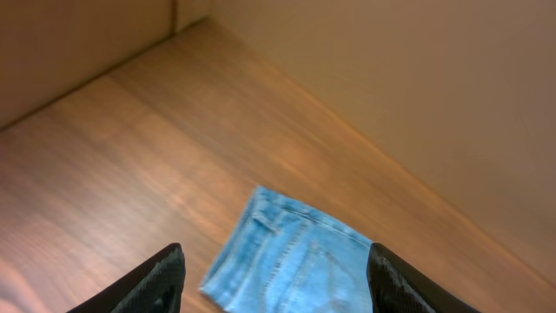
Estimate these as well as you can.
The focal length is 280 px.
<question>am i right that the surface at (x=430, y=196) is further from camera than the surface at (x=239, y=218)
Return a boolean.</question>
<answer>True</answer>
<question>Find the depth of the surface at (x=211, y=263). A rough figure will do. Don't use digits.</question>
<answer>Forty-one centimetres.</answer>
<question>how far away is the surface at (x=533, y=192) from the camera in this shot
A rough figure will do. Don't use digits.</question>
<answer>Fifty-one centimetres.</answer>
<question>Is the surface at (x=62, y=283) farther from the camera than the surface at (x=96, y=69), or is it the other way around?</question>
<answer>The surface at (x=96, y=69).</answer>
